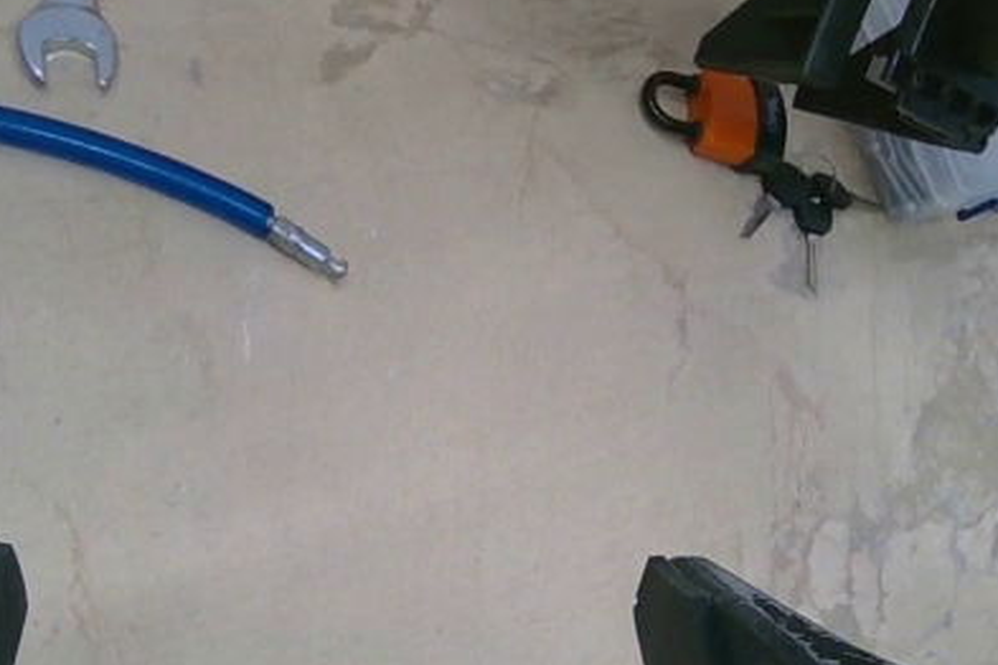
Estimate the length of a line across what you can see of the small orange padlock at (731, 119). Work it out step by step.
Physical size ~ 7.1 cm
Endpoints: (641, 97), (784, 133)
Apparent size = sqrt((784 - 641)**2 + (133 - 97)**2) = 147 px
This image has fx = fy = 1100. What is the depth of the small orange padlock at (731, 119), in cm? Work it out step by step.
Distance from the camera = focal length * physical size / apparent size = 1100 * 7.1 / 147 = 53.1 cm
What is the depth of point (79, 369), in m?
0.365
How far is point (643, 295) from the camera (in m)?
0.483
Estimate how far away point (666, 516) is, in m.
0.455
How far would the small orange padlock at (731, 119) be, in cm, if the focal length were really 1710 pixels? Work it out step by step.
Distance from the camera = focal length * physical size / apparent size = 1710 * 7.1 / 147 = 82.6 cm
